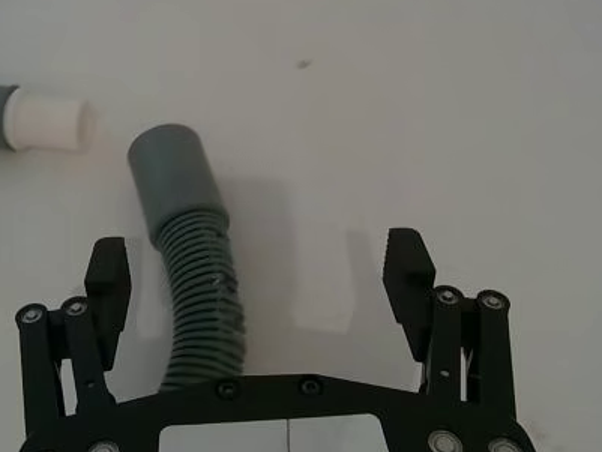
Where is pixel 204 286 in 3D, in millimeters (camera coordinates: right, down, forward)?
(-27, 17, 167)

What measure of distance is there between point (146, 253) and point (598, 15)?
0.745 feet

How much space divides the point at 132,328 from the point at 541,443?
12.7 cm

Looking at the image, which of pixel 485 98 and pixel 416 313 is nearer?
pixel 416 313

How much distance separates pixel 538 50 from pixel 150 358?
20.5 cm

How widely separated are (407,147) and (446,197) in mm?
25

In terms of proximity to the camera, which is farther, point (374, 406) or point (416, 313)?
point (416, 313)

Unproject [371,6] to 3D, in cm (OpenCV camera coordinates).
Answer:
(3.2, -10.0, 26.8)

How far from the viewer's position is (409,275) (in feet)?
0.545

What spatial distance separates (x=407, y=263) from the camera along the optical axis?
16.9 cm

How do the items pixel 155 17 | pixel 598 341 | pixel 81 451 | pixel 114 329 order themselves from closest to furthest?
pixel 81 451
pixel 114 329
pixel 598 341
pixel 155 17

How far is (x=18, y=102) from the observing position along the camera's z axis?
0.656 ft

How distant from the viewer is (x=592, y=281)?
210 mm

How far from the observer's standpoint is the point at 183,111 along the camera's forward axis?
232mm

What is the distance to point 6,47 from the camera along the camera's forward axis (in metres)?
0.242

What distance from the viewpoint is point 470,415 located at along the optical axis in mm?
112

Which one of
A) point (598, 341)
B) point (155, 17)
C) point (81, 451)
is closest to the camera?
point (81, 451)

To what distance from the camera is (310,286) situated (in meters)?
0.200

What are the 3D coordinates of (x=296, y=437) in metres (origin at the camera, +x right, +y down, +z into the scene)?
(-0.001, 0.037, 0.105)

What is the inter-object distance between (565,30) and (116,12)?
20.1cm

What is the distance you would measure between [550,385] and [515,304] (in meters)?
0.026

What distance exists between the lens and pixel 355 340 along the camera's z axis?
0.631ft

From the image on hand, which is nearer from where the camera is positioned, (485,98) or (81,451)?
(81,451)
